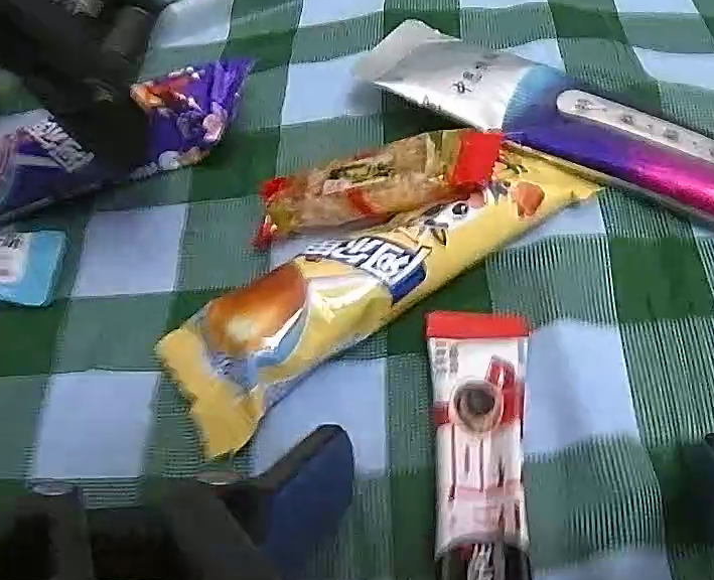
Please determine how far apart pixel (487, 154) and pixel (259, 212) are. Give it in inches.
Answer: 2.6in
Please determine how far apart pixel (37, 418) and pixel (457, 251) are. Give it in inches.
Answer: 4.6in
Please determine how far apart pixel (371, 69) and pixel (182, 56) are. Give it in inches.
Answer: 3.4in
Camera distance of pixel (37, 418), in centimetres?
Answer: 18.3cm
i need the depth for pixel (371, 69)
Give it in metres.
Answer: 0.221m
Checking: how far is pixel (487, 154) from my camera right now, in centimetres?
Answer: 19.6cm
